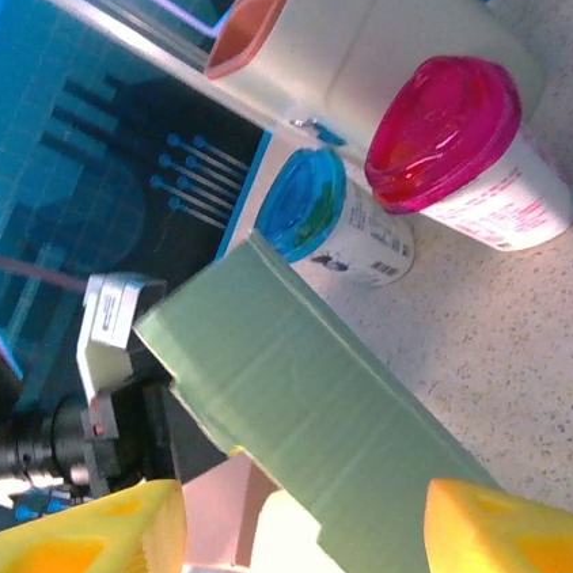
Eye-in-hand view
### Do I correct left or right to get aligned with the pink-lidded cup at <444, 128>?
Right

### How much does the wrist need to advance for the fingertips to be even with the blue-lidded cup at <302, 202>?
324 millimeters

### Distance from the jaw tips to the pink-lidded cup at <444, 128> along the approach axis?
220 millimeters

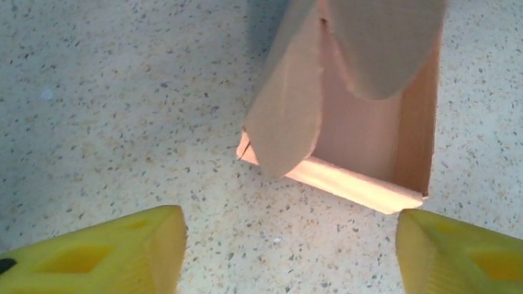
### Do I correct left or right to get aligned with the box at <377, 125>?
Right

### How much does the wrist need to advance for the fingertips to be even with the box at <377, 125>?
152 millimeters

